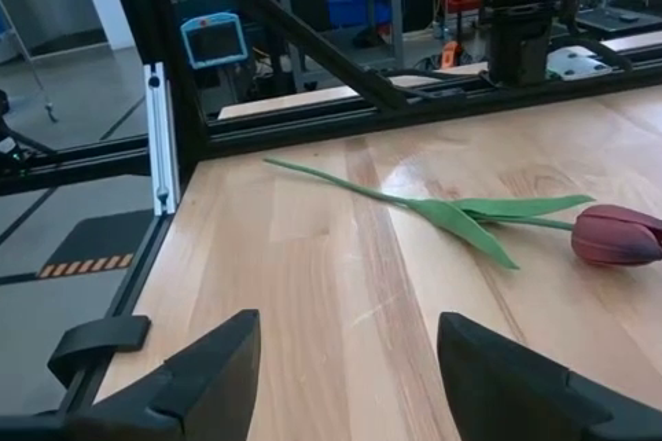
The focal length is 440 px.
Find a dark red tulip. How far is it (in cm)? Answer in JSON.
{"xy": [617, 238], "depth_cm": 23.7}
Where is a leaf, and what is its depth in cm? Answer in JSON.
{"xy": [519, 208], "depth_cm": 29.4}
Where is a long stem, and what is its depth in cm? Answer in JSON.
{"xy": [324, 176], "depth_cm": 40.4}
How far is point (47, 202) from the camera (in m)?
2.56
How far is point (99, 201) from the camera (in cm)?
244.7
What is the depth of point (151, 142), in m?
0.42
